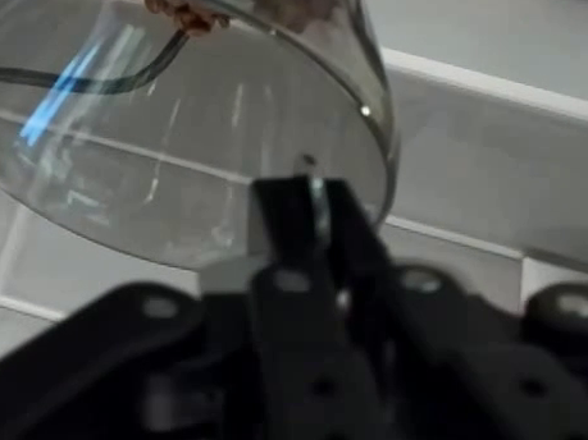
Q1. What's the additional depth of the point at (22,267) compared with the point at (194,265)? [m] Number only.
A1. 0.166

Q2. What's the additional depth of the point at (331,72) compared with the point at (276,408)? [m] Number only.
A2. 0.122

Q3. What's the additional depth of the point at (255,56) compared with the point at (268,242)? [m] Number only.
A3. 0.087

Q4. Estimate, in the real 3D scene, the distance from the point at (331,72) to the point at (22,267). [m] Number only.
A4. 0.277

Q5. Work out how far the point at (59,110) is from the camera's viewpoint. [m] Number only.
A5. 0.262

